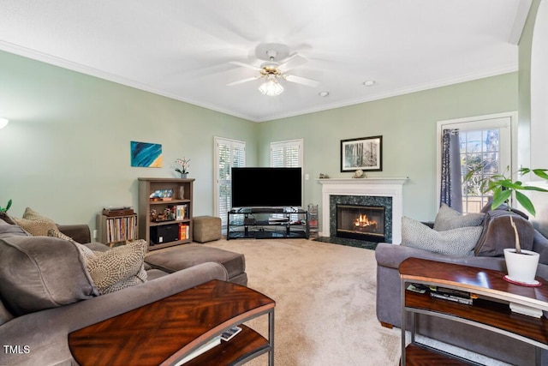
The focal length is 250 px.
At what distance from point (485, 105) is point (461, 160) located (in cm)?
85

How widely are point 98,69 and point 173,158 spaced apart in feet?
5.62

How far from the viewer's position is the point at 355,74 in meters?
3.71

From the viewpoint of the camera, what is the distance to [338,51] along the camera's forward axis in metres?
3.07

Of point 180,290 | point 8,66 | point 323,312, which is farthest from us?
point 8,66

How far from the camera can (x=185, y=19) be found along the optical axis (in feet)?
8.12

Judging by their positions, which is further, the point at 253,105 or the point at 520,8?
the point at 253,105

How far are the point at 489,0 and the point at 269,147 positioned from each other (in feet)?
14.8

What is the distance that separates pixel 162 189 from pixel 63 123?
1.67m

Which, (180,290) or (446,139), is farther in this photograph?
(446,139)

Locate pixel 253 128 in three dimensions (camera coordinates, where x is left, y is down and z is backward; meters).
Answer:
(0.53, -1.38, -6.33)

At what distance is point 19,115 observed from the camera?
3.07m

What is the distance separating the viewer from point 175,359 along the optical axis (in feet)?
2.48

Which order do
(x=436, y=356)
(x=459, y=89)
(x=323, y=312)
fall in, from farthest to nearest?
(x=459, y=89) → (x=323, y=312) → (x=436, y=356)

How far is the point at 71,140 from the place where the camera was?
3480 mm

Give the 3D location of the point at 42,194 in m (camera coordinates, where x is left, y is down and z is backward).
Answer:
(2.99, 0.14, -3.25)

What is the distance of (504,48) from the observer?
3.01 metres

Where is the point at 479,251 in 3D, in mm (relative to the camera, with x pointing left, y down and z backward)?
(-1354, 451, -1654)

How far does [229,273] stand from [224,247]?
7.39 ft

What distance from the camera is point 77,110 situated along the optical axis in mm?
3525

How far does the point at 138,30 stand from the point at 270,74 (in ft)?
4.99

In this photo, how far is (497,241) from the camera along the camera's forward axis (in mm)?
1585

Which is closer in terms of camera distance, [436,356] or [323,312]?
[436,356]
